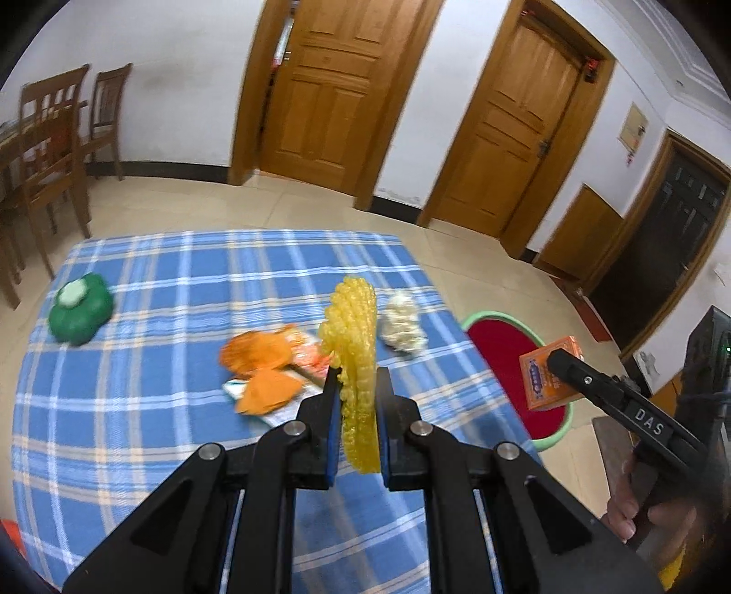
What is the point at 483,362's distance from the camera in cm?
32.9

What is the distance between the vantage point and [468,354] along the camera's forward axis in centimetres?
33.1

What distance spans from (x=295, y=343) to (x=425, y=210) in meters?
1.793

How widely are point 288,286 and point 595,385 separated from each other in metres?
0.321

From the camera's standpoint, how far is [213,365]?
229 millimetres

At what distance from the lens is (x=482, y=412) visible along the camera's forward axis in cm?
27.1

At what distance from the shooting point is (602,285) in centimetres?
203.5

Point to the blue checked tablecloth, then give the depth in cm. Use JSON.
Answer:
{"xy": [160, 411], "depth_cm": 17.9}

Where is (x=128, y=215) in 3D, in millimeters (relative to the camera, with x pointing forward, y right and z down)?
(1157, -1360, -503)

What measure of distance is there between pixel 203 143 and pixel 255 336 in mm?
1886

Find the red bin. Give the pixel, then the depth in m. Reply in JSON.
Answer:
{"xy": [503, 338], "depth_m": 0.463}

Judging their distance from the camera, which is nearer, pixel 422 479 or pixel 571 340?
pixel 422 479

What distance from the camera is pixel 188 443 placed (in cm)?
17.2

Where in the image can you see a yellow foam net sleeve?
(354,366)

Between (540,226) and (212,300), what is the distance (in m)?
2.361

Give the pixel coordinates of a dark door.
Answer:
(663, 247)

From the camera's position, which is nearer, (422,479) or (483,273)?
(422,479)

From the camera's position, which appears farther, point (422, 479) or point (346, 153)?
point (346, 153)

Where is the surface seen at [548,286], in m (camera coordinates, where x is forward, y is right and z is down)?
(1.966, 1.550, -0.133)

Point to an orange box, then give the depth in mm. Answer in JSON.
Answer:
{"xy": [542, 379], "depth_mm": 181}

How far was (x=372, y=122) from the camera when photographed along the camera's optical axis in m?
1.581

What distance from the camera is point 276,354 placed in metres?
0.212
